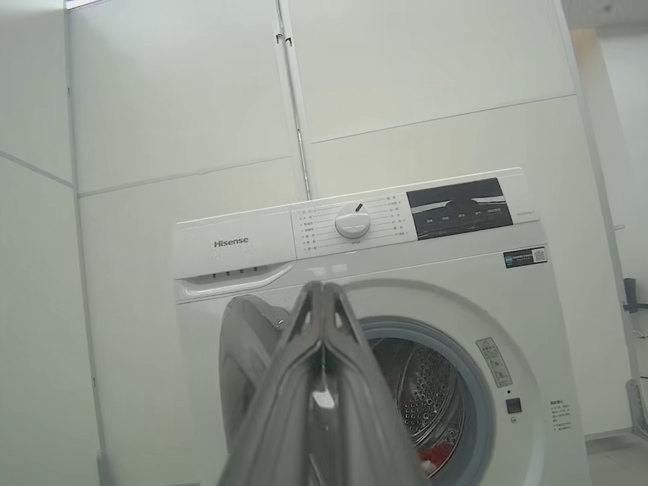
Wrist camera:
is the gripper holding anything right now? No, its jaws look closed with nothing visible between them.
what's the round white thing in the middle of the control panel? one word Knob
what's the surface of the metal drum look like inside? Dotted with small holes
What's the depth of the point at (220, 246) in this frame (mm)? Estimated at 482 mm.
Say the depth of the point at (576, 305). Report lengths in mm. It's 976 mm away.
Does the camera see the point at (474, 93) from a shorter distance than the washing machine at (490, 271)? no
